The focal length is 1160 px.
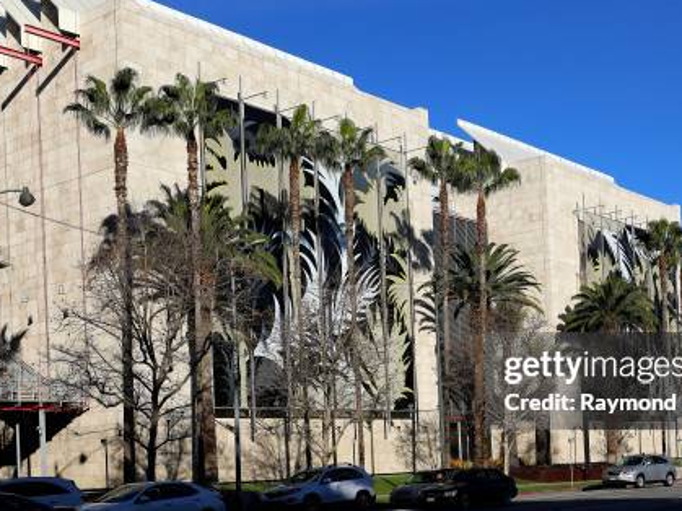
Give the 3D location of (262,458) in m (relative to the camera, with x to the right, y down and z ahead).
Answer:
(-3.76, 9.76, 55.86)

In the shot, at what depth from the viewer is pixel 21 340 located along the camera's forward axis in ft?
185

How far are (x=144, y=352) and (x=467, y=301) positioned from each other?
29901mm

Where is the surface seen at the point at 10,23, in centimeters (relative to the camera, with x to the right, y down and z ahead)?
(-1651, -1160, 5895)

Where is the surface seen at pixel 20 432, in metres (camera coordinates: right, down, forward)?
(-14.75, 8.14, 53.96)

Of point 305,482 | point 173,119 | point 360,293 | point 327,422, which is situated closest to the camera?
point 305,482

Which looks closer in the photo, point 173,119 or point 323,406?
point 173,119

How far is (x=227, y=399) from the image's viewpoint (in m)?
55.2

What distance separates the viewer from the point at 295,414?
53748 mm

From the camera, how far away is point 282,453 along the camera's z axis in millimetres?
56974

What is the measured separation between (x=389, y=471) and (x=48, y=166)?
24.6m

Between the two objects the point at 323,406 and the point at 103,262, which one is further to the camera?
the point at 323,406

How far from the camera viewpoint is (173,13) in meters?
62.7

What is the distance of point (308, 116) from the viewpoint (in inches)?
2381

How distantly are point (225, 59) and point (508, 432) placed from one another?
26.4 meters

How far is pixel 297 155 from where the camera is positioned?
51.8 metres

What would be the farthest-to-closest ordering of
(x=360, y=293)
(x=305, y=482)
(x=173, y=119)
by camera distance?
(x=360, y=293)
(x=173, y=119)
(x=305, y=482)

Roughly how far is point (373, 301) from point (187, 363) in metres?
16.6

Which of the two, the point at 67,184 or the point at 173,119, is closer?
the point at 173,119

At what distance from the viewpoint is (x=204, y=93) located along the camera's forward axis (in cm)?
4473

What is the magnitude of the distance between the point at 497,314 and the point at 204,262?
95.4 ft

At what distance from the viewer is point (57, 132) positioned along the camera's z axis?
55.9m

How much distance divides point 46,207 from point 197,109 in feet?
47.6
